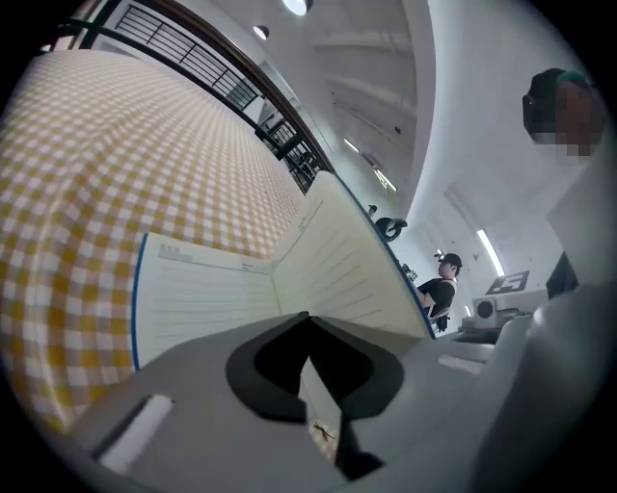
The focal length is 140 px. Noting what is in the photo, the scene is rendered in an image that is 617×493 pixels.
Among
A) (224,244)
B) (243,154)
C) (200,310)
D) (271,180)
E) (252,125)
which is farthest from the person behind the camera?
(252,125)

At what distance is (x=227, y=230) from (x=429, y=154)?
8.373 ft

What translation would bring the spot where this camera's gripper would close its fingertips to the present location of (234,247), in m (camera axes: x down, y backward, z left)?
(-0.048, -0.066, 0.102)

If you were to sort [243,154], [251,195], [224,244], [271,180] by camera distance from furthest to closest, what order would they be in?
[271,180]
[243,154]
[251,195]
[224,244]

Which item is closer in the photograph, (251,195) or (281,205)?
(251,195)

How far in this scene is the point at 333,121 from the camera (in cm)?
583.1

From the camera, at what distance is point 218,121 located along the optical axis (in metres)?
0.323

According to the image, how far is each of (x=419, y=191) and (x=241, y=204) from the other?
11.236 ft

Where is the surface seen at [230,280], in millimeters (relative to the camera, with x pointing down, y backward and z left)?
(39, -141, 81)

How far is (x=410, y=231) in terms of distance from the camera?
579.8cm

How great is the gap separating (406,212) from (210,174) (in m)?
4.391

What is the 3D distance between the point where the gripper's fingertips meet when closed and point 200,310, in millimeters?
98

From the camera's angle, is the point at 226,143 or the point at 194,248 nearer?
the point at 194,248

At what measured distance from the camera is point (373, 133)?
445.3cm

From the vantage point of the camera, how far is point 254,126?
72.9 cm

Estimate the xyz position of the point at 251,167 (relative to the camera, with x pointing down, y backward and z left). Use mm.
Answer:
(-206, -348, 150)

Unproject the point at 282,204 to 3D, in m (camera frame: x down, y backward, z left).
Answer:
(-0.109, -0.391, 0.068)

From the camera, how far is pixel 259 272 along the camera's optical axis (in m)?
0.175

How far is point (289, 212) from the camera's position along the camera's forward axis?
403mm

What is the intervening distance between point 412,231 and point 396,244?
0.922 metres

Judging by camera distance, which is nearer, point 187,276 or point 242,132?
point 187,276

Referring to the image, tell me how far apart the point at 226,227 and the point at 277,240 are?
104 mm

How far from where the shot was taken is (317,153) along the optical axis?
3.476 ft

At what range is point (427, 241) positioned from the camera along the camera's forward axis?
5426 millimetres

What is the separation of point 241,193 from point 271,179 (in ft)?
0.652
